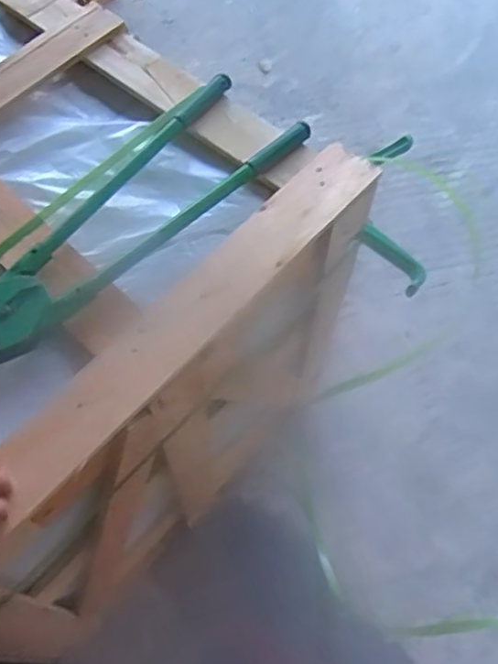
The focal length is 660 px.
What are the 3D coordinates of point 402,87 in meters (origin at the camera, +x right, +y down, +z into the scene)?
(0.489, -0.786, 2.107)

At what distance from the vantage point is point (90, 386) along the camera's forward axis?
0.727 metres

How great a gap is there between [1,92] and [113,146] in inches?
7.50

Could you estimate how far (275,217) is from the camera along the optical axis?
826mm

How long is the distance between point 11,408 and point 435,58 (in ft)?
6.429

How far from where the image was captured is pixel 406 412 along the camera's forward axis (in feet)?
5.317

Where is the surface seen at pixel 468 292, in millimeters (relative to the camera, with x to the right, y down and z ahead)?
(561, -108, 1778)

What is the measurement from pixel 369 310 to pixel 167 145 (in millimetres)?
968

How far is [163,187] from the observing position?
0.899 m

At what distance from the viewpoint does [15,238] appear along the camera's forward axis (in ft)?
2.718

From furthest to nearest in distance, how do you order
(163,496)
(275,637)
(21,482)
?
1. (275,637)
2. (163,496)
3. (21,482)

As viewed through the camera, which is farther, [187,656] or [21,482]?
[187,656]

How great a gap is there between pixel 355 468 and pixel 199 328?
914mm

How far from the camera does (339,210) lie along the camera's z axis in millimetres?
829

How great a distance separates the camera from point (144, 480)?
39.09 inches

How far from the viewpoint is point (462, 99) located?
6.913ft

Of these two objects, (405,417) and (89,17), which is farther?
(405,417)

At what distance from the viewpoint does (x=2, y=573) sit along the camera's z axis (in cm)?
76.4

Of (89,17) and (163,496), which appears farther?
(163,496)

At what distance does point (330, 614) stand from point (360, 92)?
1498mm

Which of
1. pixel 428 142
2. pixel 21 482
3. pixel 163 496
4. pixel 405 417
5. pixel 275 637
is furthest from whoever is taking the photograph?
pixel 428 142

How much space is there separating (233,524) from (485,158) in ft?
4.219

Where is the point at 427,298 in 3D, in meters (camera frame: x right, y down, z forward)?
(0.454, -0.094, 1.766)
